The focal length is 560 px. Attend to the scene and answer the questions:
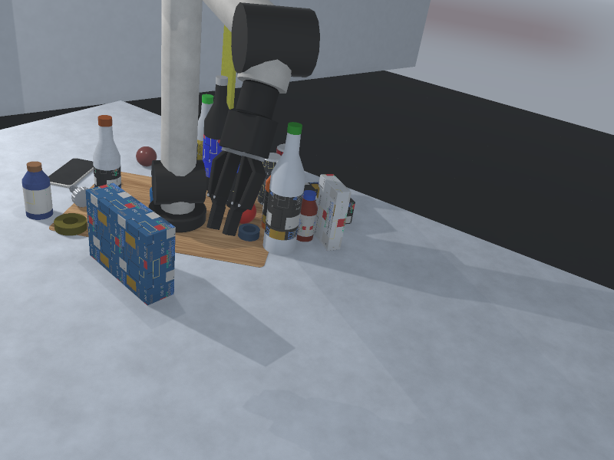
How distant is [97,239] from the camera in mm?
1143

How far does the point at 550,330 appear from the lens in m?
1.187

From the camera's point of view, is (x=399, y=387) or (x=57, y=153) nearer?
(x=399, y=387)

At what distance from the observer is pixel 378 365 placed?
1.025 m

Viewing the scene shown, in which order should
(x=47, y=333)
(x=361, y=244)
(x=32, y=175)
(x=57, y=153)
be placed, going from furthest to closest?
1. (x=57, y=153)
2. (x=361, y=244)
3. (x=32, y=175)
4. (x=47, y=333)

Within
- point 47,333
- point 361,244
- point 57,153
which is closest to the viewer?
point 47,333

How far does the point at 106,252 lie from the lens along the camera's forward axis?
1133 mm

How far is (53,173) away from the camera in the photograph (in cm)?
146.5

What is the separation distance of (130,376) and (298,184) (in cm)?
52.2

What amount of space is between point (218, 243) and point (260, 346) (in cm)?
34.9

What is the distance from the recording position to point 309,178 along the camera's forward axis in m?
1.677

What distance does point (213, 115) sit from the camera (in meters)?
1.420

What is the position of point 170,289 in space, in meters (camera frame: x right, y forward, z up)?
(-0.268, 1.104, -0.116)

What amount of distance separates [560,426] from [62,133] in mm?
1530

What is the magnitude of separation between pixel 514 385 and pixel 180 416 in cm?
59.5

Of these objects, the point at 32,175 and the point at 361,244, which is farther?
the point at 361,244

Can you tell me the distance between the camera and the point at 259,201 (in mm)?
1489

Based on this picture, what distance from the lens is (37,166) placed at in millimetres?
1235

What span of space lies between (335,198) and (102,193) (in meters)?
0.495

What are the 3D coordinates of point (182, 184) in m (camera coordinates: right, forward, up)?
(-0.281, 1.272, 0.103)

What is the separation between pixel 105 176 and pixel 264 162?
15.05 inches

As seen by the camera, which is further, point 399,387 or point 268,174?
point 268,174

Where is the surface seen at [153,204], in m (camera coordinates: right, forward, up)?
(-0.366, 1.343, 0.061)
